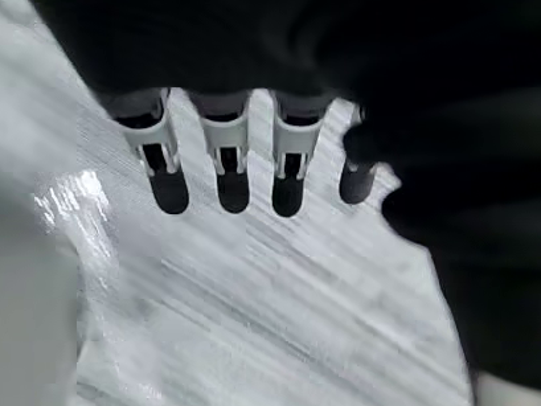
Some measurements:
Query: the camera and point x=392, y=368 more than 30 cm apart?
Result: Yes.
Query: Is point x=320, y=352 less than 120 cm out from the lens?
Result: Yes.
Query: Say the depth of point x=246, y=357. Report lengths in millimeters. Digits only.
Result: 576
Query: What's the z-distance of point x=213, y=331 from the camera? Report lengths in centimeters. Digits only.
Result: 57.2
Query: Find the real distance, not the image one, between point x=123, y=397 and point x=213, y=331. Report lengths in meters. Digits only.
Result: 0.160
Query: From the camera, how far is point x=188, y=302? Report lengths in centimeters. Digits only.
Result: 57.0
